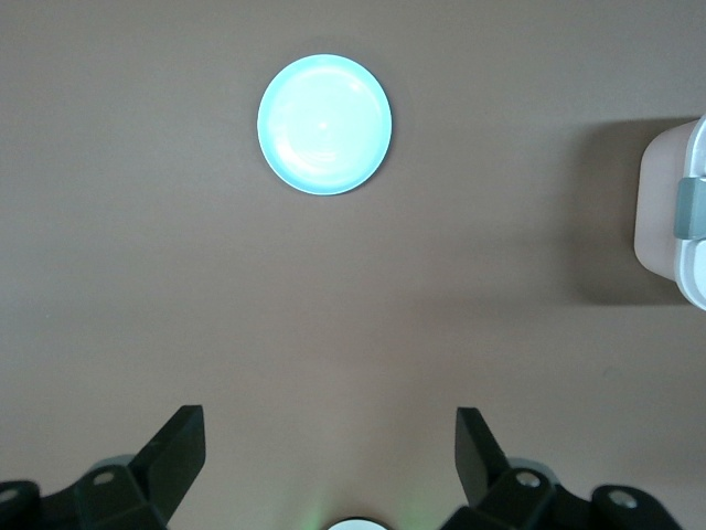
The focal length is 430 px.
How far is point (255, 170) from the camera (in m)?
0.621
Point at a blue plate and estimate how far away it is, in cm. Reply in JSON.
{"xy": [324, 125], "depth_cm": 59.7}
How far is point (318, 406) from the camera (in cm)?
68.4
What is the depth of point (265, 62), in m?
0.592
